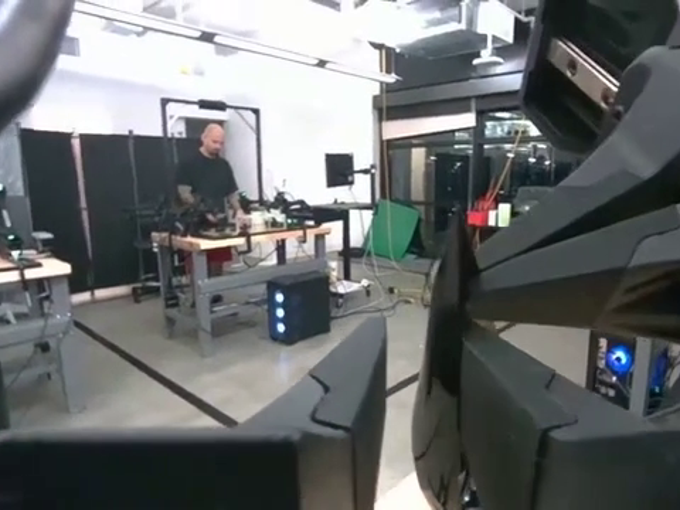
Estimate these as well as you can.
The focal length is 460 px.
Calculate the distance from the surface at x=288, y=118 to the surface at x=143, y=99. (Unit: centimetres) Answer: Looks like 157.1 centimetres.
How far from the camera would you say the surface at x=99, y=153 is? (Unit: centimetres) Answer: Maybe 497.1 centimetres.
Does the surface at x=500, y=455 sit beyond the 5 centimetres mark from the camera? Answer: yes
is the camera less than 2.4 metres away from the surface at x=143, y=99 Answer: no
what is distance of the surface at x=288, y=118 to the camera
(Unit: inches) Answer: Maybe 218.0 inches.
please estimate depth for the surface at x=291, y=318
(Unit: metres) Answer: I'd estimate 3.654 metres.
